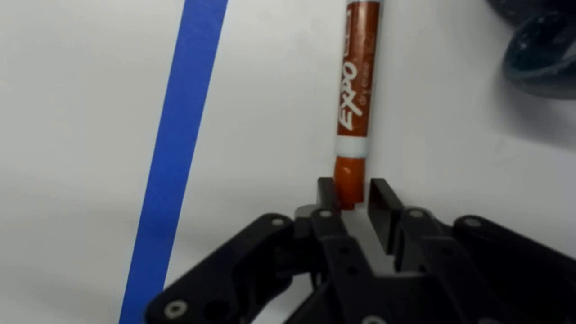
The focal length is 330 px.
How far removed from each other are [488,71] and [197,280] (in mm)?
170

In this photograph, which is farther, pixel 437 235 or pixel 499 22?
pixel 499 22

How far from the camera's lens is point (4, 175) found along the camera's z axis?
8.16 inches

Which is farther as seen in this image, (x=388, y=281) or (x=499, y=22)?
(x=499, y=22)

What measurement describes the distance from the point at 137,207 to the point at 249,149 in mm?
79

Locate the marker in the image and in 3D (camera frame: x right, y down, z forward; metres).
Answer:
(358, 89), at (0.034, -0.036, 0.163)

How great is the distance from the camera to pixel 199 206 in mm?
196

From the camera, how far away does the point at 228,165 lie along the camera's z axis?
19.1 cm

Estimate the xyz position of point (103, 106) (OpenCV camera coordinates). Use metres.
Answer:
(-0.110, -0.033, 0.194)

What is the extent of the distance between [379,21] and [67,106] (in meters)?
0.184

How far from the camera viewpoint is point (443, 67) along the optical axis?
6.79 inches

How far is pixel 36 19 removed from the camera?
0.628ft

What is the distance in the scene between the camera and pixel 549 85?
126 mm

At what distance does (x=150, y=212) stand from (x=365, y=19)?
6.35 inches

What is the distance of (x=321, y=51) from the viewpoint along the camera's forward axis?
178mm

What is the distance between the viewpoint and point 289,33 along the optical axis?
7.02 inches

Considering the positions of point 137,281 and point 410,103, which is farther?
point 137,281

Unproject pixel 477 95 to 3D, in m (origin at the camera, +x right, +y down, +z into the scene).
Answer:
(0.098, -0.036, 0.173)
